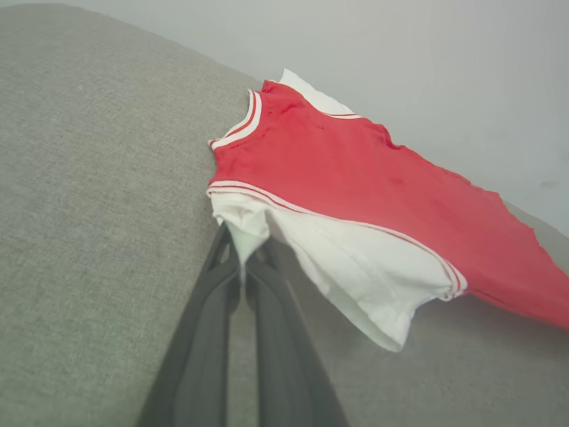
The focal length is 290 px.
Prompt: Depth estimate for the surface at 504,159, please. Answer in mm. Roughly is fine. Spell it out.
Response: Seven hundred forty-four millimetres

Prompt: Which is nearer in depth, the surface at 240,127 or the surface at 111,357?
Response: The surface at 111,357

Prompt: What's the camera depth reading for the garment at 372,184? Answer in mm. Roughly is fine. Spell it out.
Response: Two hundred ninety-eight millimetres

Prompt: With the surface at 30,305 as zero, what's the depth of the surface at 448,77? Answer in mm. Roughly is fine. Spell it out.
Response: Four hundred ninety-four millimetres

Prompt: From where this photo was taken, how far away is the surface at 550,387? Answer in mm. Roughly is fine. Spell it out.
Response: Two hundred fifty-six millimetres

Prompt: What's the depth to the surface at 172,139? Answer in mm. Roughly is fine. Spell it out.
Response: Two hundred thirty-eight millimetres

